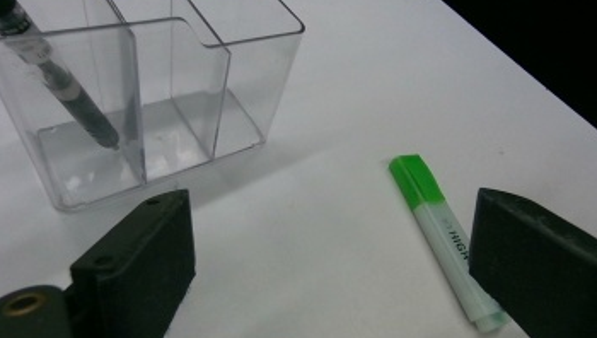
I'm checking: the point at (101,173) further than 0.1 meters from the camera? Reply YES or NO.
YES
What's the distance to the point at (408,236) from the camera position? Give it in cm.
23.5 centimeters
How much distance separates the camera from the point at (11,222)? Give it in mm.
175 millimeters
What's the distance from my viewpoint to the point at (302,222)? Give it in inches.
8.7 inches
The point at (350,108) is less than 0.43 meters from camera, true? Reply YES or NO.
YES
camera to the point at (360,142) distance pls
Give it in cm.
27.7 centimeters
